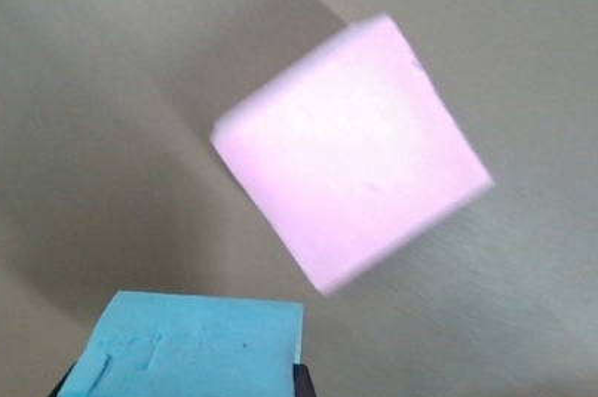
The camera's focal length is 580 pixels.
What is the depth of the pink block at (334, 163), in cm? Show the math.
True size ≈ 6.1 cm
Opposite edges: (263, 211), (437, 95)
Size in pixels = sqrt((437 - 263)^2 + (211 - 95)^2) = 209 px
Depth = focal length * true size / size in pixels = 580 * 6.1 / 209 = 16.9 cm
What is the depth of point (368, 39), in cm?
16.3
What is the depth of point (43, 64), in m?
0.23
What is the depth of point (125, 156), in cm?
23.3
